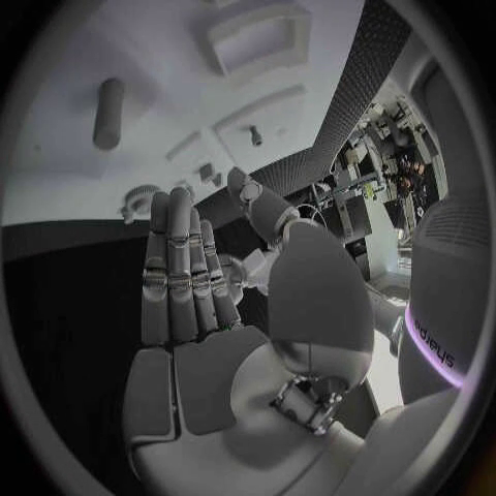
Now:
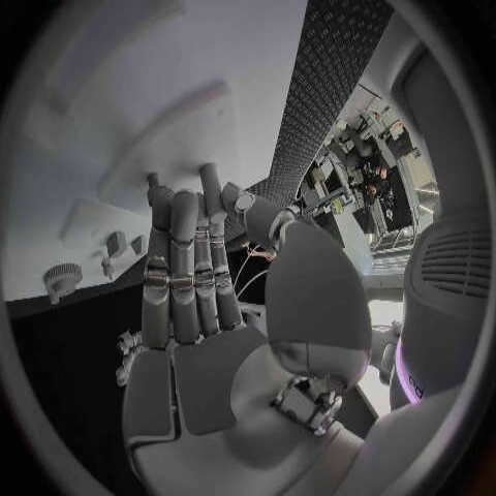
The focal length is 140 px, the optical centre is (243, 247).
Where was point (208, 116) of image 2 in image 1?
[292, 101]
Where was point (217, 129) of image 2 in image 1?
[294, 108]
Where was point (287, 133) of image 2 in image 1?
[330, 116]
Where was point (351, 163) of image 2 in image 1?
[387, 151]
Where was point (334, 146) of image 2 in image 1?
[370, 129]
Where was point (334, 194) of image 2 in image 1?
[366, 178]
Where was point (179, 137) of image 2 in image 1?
[275, 108]
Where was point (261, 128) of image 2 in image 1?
[316, 111]
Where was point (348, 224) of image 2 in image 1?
[378, 213]
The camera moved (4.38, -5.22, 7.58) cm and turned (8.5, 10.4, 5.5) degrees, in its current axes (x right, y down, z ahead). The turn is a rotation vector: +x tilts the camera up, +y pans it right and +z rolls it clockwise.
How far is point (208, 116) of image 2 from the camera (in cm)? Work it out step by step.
Same point in image 1: (292, 101)
Lens distortion: too large to triangulate
Depth ≈ 7.5 cm
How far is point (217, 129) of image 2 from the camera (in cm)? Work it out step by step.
Same point in image 1: (294, 108)
Lens distortion: too large to triangulate
Depth ≈ 8.9 cm
